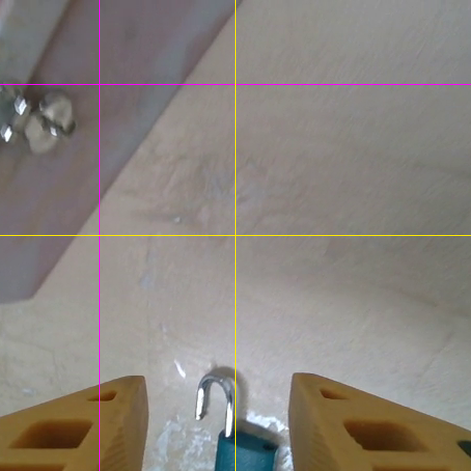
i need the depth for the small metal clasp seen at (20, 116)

Approximately 134 mm

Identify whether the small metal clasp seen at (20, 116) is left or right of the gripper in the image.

Left

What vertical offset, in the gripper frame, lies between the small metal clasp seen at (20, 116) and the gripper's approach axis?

Up 54 mm

